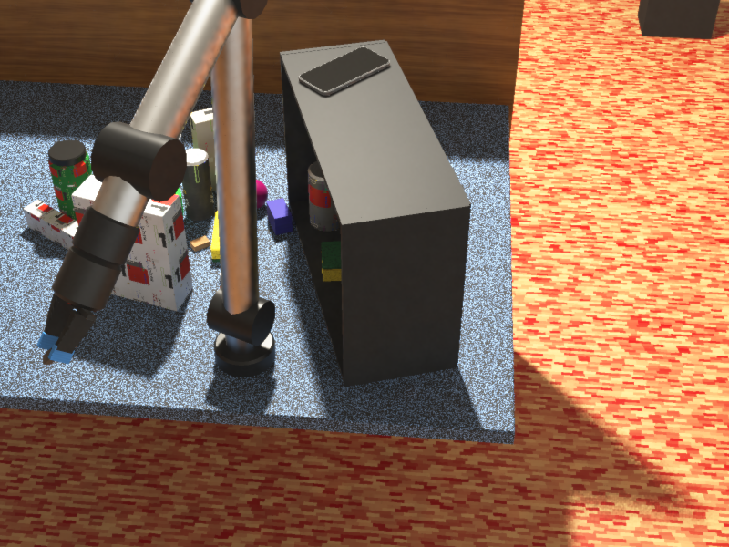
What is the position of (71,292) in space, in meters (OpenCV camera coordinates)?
(-0.332, 0.021, 1.214)

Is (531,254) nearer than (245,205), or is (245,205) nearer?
(245,205)

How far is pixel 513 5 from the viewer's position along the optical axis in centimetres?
216.3

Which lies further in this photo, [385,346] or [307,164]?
[307,164]

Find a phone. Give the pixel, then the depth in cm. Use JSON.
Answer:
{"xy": [343, 71], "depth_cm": 177.2}

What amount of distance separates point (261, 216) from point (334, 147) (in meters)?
0.44

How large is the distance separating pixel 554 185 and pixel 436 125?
1.08m

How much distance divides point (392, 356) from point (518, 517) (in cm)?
82.7

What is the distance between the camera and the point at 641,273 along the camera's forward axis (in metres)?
2.94

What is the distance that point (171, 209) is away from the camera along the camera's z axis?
1.71m

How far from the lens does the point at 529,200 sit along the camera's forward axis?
3197mm

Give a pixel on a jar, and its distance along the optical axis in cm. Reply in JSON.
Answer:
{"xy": [68, 171], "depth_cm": 191.2}

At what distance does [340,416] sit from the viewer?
164.4 centimetres

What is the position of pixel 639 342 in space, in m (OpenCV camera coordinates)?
(0.704, 0.176, 2.741)

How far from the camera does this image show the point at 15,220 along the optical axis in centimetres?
201.2

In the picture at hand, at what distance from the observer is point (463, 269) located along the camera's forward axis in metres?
1.58

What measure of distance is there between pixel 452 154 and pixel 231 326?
728 mm

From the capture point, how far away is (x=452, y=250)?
1555 mm

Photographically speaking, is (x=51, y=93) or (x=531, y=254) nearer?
(x=51, y=93)
